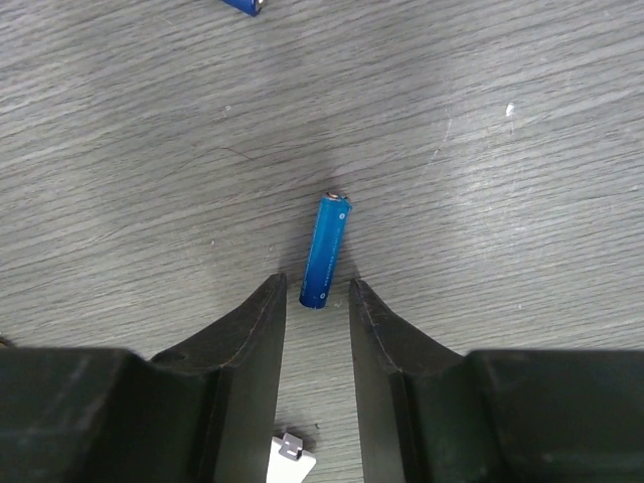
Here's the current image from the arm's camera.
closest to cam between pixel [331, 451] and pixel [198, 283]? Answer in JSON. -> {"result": "pixel [198, 283]"}
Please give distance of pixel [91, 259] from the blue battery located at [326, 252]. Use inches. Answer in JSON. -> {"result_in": 3.6}
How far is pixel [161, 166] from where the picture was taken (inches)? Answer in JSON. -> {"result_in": 5.5}
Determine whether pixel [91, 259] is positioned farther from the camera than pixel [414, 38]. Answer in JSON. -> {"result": true}
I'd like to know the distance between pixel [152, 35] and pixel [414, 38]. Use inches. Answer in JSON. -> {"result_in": 3.3}
